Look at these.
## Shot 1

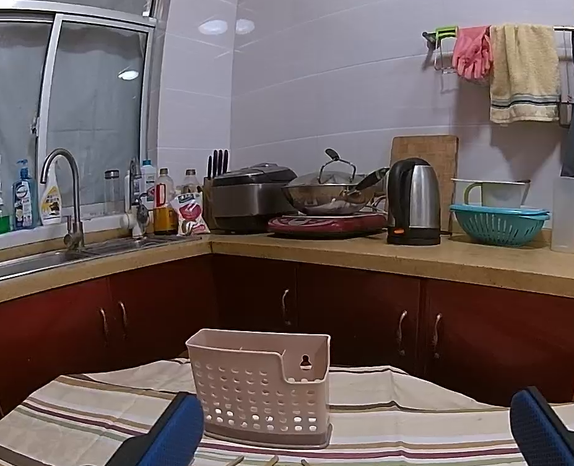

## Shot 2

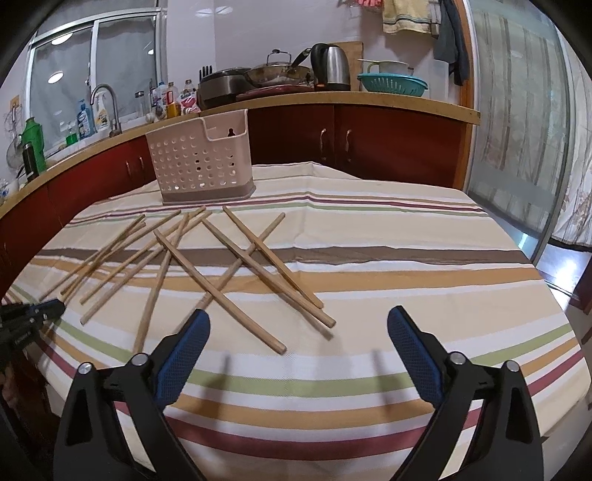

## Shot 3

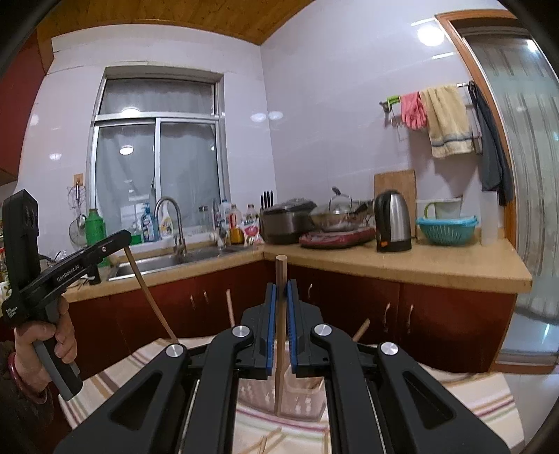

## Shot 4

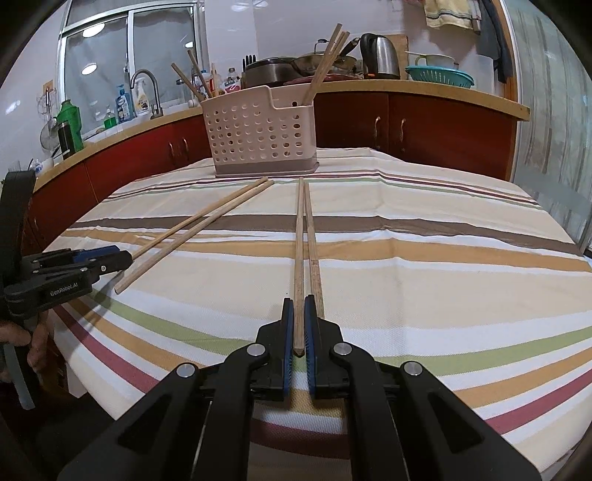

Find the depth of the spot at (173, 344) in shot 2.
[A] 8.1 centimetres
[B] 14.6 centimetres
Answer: [A]
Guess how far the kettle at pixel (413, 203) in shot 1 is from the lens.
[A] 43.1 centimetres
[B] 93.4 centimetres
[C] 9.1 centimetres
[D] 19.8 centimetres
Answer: [B]
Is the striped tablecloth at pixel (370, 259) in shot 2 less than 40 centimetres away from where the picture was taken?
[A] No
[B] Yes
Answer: [B]
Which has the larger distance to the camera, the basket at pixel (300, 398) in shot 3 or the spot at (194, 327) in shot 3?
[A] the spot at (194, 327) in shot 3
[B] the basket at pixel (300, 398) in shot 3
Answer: [A]
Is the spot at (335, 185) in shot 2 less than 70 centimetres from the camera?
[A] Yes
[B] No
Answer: [A]
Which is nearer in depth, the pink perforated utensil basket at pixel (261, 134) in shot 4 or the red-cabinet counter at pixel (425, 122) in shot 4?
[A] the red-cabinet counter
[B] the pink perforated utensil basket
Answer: [B]
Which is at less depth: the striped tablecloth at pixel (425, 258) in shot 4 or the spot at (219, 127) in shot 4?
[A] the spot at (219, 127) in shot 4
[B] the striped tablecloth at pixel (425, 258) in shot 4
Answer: [B]
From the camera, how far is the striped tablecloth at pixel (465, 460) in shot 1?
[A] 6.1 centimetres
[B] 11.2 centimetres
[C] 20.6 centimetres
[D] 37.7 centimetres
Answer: [D]
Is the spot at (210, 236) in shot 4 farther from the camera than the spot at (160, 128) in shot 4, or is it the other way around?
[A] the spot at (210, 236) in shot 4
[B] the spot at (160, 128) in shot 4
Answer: [B]
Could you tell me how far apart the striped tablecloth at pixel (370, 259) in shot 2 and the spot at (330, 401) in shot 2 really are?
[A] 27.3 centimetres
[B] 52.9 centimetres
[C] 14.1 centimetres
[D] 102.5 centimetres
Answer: [C]
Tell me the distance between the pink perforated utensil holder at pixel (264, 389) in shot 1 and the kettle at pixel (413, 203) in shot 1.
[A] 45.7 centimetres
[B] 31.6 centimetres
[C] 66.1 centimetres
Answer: [C]
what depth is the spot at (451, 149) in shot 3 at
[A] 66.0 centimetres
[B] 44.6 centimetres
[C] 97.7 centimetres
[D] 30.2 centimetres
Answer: [A]
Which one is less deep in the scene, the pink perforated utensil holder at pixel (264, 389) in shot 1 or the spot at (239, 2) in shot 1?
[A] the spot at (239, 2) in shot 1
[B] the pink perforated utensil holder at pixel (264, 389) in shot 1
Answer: [B]
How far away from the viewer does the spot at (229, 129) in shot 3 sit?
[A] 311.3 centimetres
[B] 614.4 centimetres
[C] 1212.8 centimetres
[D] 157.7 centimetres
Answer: [D]
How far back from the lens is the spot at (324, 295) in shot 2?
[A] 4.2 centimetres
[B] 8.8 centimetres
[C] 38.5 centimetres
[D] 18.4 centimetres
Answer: [D]
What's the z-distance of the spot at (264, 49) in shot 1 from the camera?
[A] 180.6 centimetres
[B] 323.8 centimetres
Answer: [A]
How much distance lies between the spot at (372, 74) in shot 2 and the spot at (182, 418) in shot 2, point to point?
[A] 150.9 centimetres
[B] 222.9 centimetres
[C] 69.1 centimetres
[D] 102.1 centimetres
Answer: [D]
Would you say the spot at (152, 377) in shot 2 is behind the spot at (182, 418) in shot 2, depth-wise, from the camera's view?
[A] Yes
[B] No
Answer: [B]
